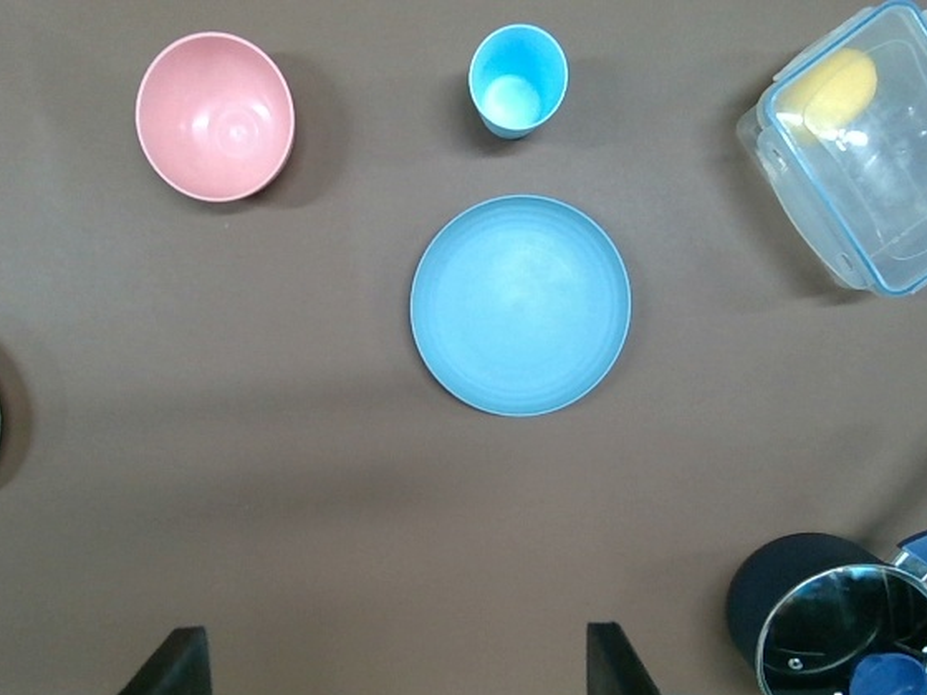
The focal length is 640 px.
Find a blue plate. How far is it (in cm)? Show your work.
Location: (520, 305)
Endpoints: (409, 306), (629, 306)
Size in the image = 629 − 409 = 220 px
Physical size ≈ 20.2 cm
Depth = focal length × physical size / size in the image = 640 × 20.2 / 220 = 58.8 cm
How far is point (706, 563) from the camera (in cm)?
63.2
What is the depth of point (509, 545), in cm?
63.8
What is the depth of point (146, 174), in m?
0.595
